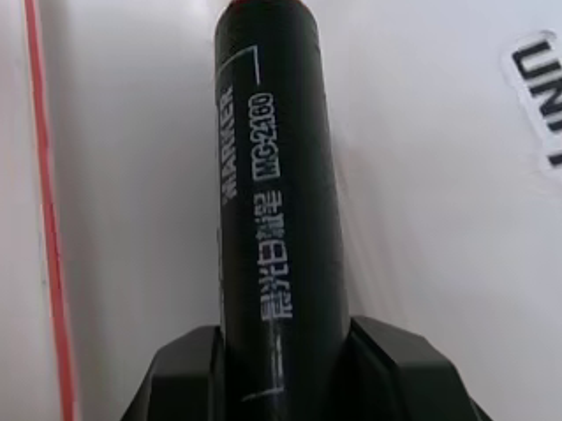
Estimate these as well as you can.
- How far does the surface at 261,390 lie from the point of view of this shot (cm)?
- 8.1 cm
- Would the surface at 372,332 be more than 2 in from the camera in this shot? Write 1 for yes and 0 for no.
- 1
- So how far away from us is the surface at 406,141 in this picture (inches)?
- 6.2 in
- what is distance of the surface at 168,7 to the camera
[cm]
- 19.4 cm
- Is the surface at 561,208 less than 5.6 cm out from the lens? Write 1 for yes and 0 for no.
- 0
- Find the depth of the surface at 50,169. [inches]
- 6.0 in
